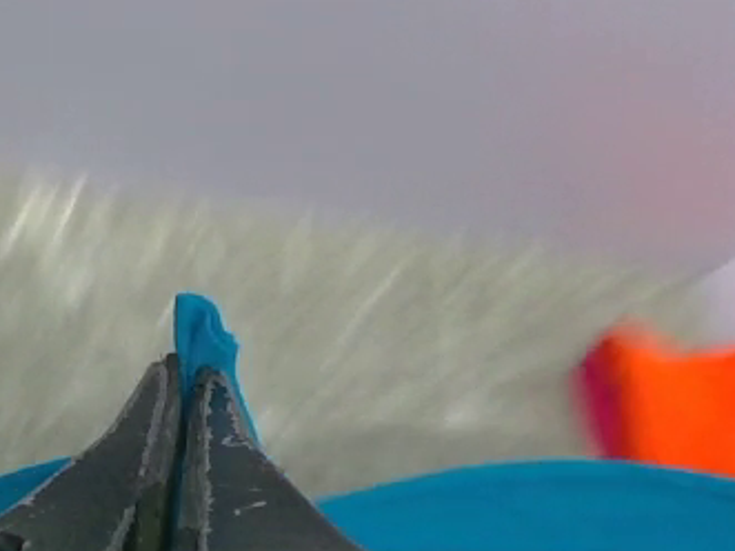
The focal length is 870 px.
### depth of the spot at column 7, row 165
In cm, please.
It's 53.0 cm away.

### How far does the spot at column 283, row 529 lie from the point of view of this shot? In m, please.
Maybe 0.080 m.

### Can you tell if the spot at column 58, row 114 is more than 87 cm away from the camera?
no

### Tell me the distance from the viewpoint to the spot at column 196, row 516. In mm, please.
Depth: 83 mm.

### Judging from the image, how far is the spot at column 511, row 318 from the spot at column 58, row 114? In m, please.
Approximately 0.412 m.

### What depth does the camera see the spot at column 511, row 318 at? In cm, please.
Roughly 75.1 cm from the viewpoint.

